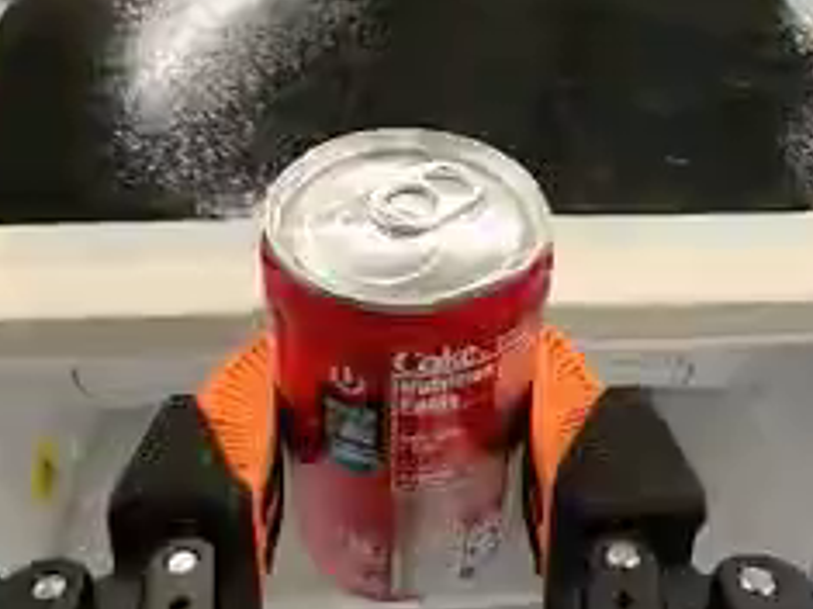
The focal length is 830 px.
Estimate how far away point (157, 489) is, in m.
0.135
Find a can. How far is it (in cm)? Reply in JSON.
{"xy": [406, 237], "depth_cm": 15.6}
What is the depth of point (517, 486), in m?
0.196
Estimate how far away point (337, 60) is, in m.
0.426
